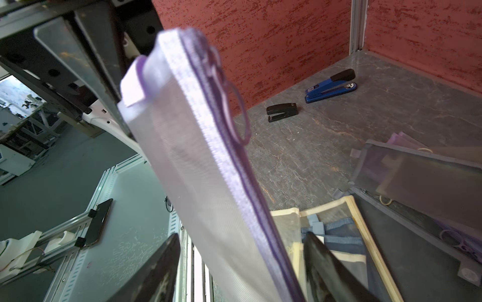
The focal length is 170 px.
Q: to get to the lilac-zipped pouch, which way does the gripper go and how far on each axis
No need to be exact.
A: Left 2 centimeters, then up 8 centimeters, then forward 0 centimeters.
